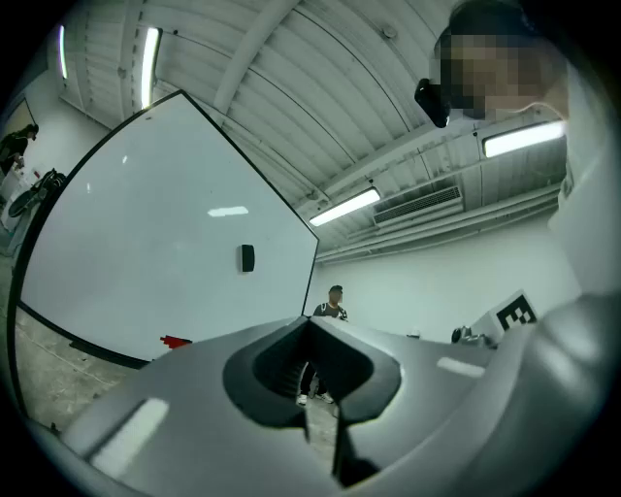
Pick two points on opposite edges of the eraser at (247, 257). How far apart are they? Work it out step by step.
True span ≈ 10.9 cm
Endpoints: (247, 245), (247, 272)
Span in the image = 272 − 245 = 27 px
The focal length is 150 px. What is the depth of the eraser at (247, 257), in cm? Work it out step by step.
Depth = focal length × true span / span in the image = 150 × 10.9 / 27 = 60.6 cm
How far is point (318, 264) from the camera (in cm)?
334.4
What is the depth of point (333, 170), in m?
1.72
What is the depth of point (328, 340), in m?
0.08
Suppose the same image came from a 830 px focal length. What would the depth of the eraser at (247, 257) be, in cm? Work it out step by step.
Depth = focal length × true span / span in the image = 830 × 10.9 / 27 = 335.1 cm
